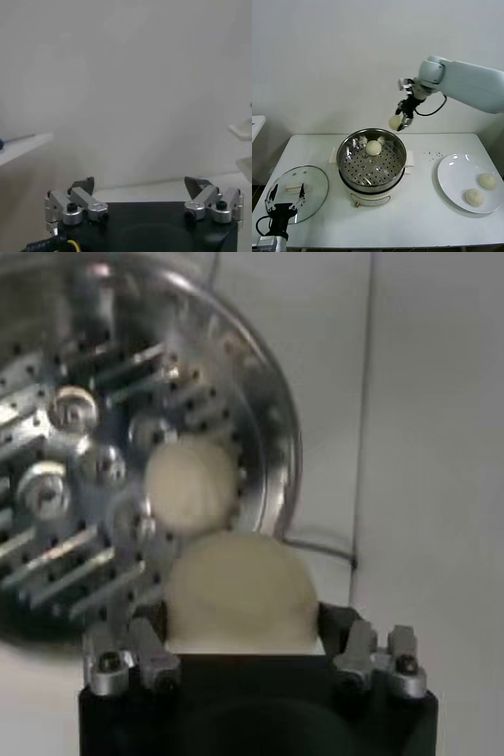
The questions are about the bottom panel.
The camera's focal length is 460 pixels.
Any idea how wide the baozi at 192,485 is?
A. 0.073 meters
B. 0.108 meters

A

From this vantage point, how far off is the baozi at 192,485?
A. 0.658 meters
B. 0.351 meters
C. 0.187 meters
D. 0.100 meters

B

